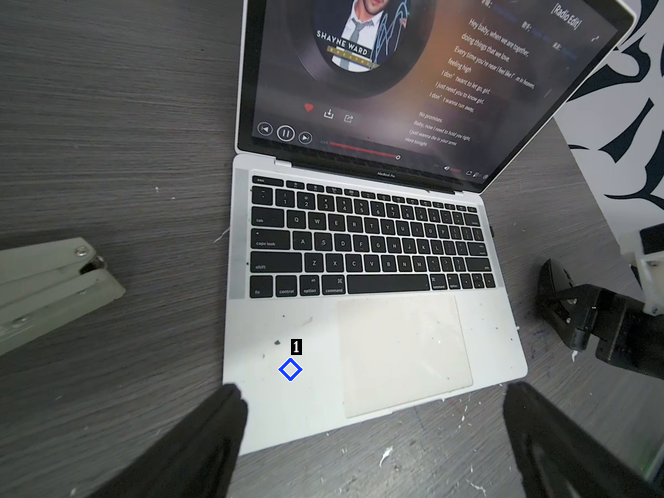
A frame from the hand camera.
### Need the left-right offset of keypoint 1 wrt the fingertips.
6.0 cm to the left

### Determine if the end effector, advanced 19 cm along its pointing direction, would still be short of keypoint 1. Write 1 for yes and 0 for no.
0

